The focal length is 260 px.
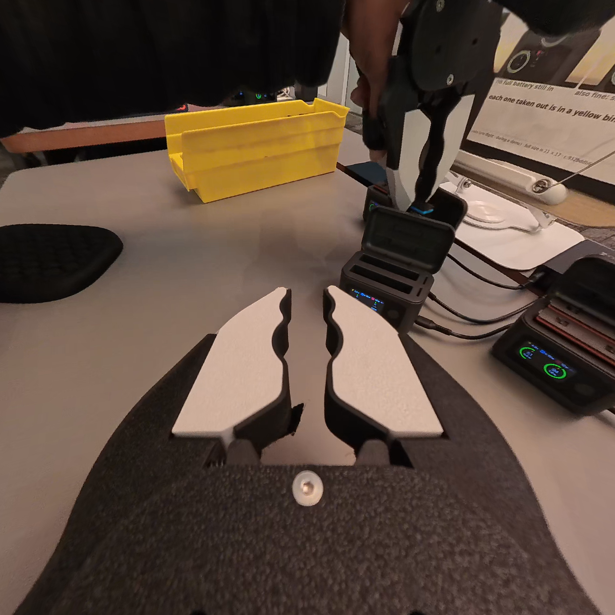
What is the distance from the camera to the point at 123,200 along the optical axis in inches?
16.79

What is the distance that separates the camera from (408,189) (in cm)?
23.8

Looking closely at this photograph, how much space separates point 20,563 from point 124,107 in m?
0.312

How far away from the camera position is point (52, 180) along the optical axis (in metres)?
0.475

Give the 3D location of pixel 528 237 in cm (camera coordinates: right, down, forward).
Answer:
(30.4, -9.6, 35.5)

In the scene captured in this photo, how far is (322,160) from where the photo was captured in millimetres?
480

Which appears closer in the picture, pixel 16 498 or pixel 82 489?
pixel 82 489

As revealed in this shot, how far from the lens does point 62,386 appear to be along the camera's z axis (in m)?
0.209

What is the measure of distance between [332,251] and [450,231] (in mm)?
150

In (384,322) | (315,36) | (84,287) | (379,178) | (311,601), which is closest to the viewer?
(311,601)

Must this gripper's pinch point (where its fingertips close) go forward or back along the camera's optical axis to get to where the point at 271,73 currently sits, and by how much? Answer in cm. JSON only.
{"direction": "forward", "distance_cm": 6.2}

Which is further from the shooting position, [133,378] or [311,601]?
[133,378]

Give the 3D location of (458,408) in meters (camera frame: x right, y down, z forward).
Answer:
(0.040, 0.027, 0.068)

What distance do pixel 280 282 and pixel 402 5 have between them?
9.18 inches

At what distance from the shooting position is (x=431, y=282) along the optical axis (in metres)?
0.225

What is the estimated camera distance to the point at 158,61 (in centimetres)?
18.6

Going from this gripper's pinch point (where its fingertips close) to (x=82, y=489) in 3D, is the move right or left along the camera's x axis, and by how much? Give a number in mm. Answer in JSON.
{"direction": "left", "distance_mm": 46}

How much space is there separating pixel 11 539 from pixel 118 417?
0.073m

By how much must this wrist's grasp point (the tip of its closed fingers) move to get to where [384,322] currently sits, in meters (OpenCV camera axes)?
(0.030, 0.014, -0.043)

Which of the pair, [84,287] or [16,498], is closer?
[16,498]

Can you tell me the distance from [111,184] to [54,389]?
41.9 centimetres

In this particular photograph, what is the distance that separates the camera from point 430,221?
0.215m

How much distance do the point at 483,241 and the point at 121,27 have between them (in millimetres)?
412

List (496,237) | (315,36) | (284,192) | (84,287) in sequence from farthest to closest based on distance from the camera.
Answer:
(284,192) > (496,237) > (84,287) > (315,36)

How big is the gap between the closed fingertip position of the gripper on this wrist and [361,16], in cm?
21.2

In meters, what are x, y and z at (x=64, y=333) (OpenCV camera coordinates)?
(-0.231, 0.025, 0.245)

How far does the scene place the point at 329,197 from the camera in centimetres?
44.1
